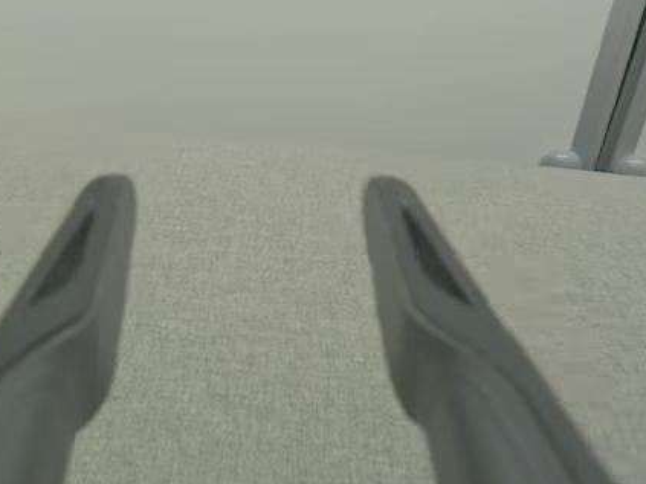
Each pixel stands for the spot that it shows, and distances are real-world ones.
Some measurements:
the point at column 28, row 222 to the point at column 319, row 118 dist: 446 mm
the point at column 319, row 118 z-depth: 758 mm
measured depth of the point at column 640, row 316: 326 mm
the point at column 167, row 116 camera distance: 754 mm
